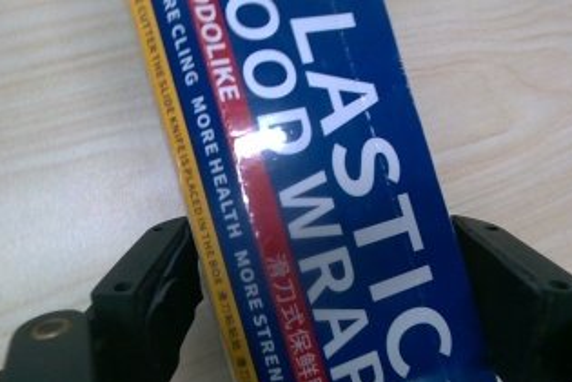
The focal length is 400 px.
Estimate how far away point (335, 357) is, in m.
0.060
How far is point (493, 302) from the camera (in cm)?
7.5
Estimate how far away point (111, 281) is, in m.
0.069
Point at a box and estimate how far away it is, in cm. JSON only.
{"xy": [333, 262], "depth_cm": 6.2}
